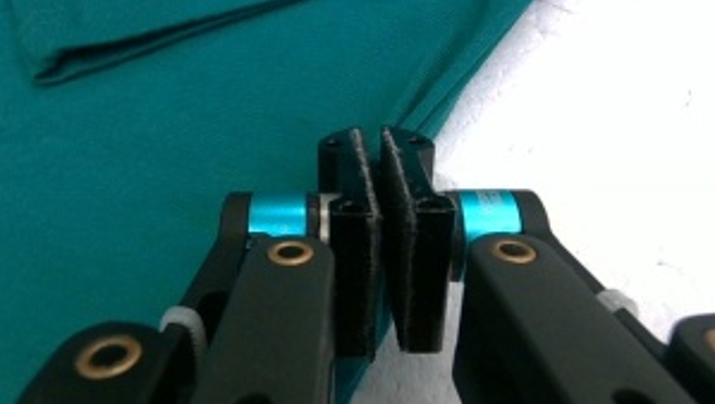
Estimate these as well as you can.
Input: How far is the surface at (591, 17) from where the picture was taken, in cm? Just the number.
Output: 13.9
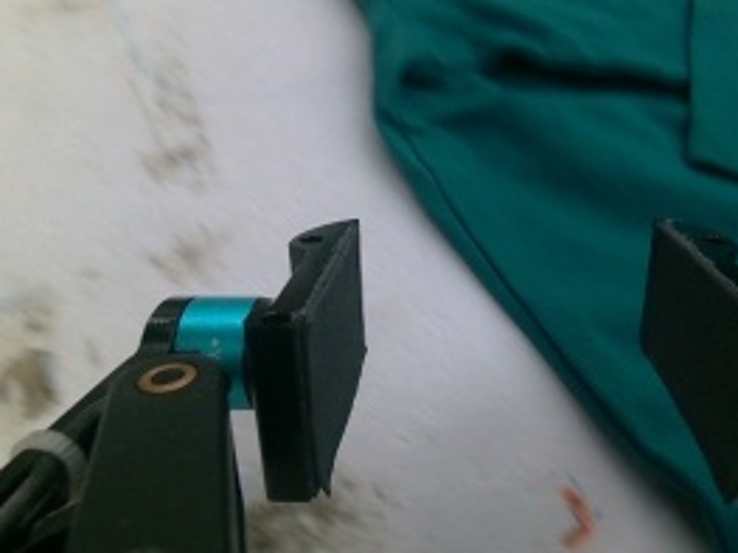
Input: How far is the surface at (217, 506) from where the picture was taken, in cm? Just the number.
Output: 5.4
